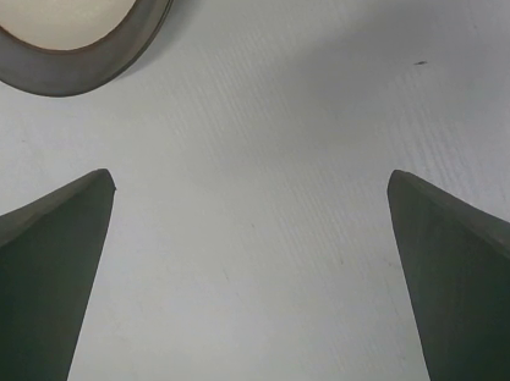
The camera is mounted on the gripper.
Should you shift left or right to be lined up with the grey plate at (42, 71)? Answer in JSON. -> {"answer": "left"}
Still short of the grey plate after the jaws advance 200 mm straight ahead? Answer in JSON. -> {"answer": false}
